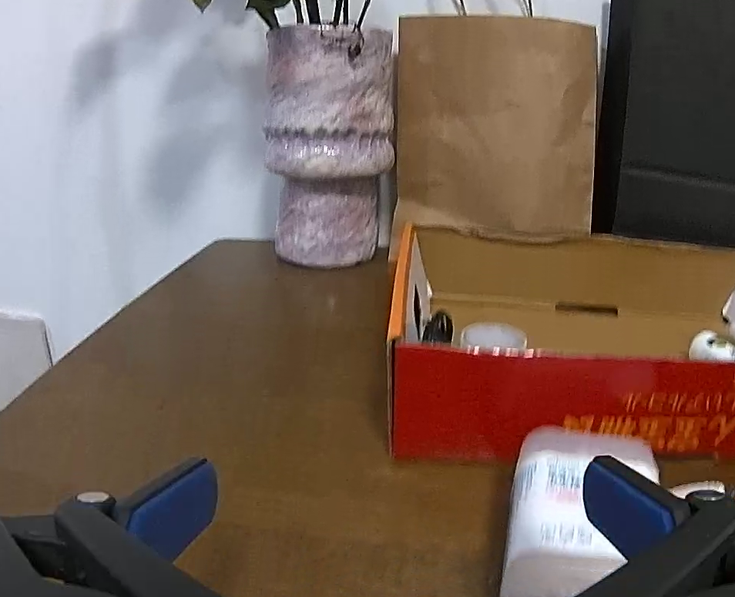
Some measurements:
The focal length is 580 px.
From where the picture was taken, the white labelled bottle @ column 548, row 523 is about 8 inches away.
The camera is separated from the point at column 192, row 132 by 27 inches.
From the lens, the point at column 30, row 425 is about 13 inches away.
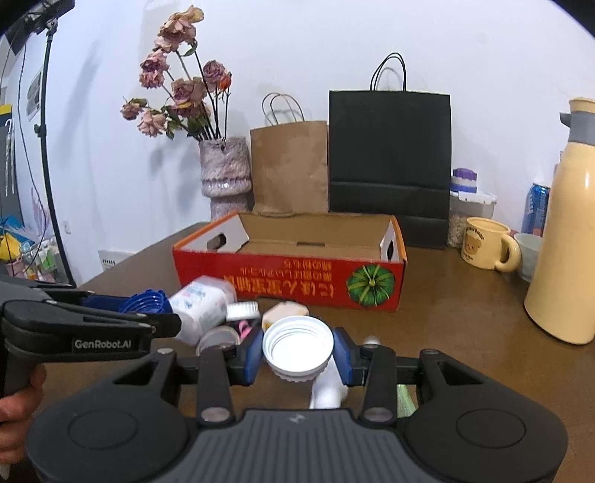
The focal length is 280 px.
From where the picture was taken, the white threaded cap @ column 298, row 346 is about 5 inches away.
The camera is separated from the point at column 422, row 257 by 20 inches.
From the lens, the point at column 488, row 240 is about 17 inches away.
